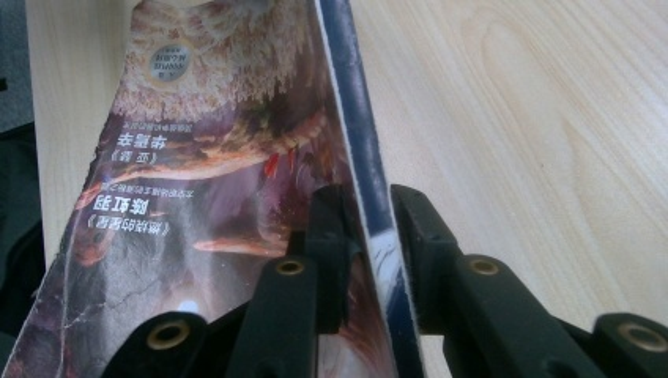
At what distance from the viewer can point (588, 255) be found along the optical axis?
146 mm

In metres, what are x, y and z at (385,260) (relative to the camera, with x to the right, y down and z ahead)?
(0.012, 0.016, 0.078)

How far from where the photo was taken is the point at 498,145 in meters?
0.166

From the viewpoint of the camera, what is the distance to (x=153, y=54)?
0.198 metres

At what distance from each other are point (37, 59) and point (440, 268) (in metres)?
0.256

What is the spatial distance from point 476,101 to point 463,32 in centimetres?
4.6

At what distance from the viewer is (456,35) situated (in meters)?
0.191

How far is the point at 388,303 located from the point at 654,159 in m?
0.168

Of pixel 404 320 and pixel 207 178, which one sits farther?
pixel 207 178

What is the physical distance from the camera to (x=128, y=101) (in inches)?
7.37

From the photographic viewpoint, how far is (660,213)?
15.2cm

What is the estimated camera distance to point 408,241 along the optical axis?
0.265ft

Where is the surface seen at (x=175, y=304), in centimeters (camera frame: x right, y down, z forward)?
(-6.4, 4.7, 13.8)

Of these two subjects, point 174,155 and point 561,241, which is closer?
point 561,241

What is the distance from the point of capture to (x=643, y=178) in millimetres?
157

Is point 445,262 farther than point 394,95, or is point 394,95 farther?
point 394,95

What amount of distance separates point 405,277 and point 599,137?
0.497 feet
